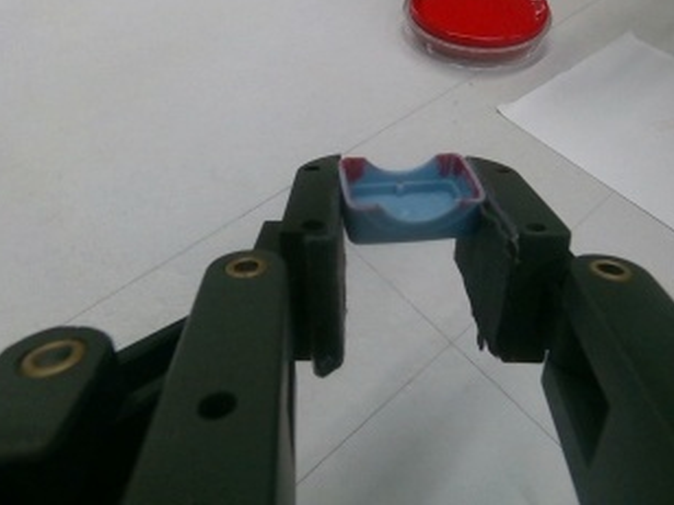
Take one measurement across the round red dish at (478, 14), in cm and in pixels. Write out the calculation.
Physical size: about 7.4 cm
Opposite edges: (410, 15), (548, 15)
Size in pixels = 548 - 410 = 138 px
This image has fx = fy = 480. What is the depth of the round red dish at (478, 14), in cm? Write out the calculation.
Distance from the camera = focal length * physical size / size in pixels = 480 * 7.4 / 138 = 25.7 cm
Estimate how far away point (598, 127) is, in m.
0.22
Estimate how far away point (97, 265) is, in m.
0.17
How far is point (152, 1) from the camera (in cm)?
28.4
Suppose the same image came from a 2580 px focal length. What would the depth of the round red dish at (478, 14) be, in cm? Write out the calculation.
Distance from the camera = focal length * physical size / size in pixels = 2580 * 7.4 / 138 = 138.3 cm
